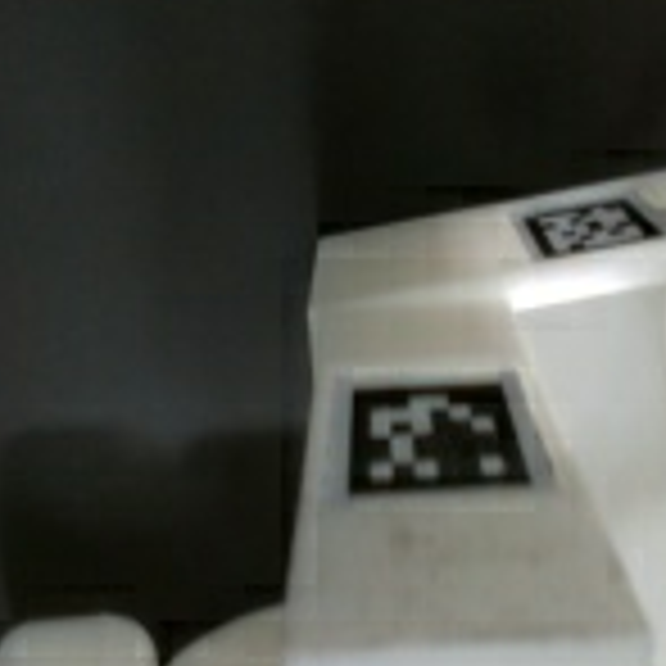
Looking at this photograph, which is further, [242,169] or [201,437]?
[201,437]

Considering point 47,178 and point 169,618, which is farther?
point 169,618

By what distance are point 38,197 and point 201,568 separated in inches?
2.54

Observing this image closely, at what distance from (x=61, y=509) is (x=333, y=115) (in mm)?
80

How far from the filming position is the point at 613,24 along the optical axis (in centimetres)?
13.1

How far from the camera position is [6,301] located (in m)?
0.142

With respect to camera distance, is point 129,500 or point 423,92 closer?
point 423,92

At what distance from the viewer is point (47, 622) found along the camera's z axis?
0.163 m

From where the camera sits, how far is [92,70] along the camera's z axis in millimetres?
127

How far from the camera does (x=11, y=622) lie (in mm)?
176

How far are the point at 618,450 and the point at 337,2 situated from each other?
0.069m

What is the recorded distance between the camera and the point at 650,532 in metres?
0.132

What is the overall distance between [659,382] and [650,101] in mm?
34

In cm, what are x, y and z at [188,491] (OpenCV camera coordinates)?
(-3.3, 2.0, 16.5)

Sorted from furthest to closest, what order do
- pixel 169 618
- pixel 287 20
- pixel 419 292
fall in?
pixel 169 618 → pixel 287 20 → pixel 419 292

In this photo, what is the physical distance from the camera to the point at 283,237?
5.60 inches

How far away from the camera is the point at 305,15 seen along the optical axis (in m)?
0.126

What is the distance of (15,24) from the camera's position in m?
0.123

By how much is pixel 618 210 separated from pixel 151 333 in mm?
90

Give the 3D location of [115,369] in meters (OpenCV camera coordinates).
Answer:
(-0.044, 0.004, 0.151)

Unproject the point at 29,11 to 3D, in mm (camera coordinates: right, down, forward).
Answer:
(-49, -29, 122)

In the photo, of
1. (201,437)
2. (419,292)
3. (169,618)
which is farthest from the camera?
(169,618)
